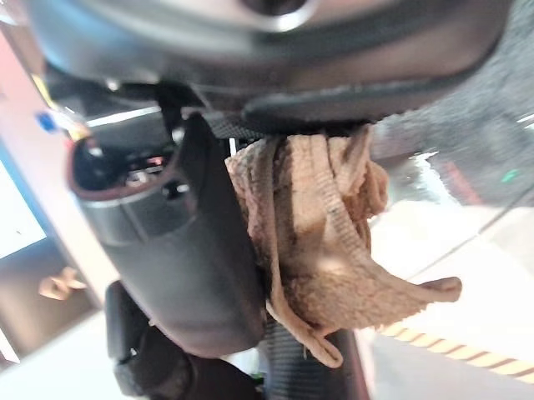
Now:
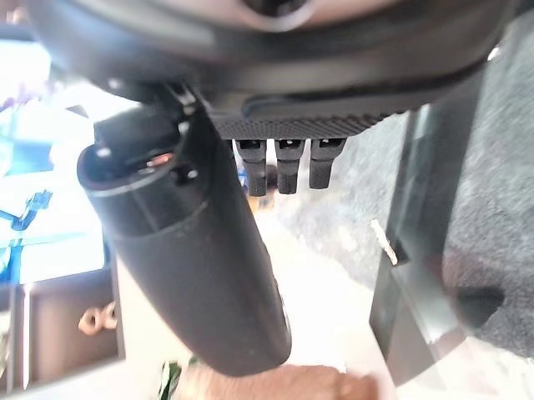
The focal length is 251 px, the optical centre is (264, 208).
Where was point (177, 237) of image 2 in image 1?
on the gripper
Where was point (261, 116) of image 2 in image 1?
on the gripper
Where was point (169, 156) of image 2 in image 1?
moved
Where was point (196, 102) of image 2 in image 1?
on the gripper
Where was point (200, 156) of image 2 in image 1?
on the gripper
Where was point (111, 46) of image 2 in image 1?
on the gripper
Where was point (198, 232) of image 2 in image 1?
on the gripper
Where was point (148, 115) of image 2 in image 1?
moved
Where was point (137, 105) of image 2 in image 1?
moved
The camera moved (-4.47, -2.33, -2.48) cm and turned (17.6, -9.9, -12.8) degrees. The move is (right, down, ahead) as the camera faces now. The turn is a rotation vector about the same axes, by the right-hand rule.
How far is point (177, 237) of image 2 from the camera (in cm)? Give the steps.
Match in image 1: it moves with the camera, so can't triangulate
Estimated depth ≈ 6.2 cm
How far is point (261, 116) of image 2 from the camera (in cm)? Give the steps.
Match in image 1: it moves with the camera, so can't triangulate
Estimated depth ≈ 6.6 cm
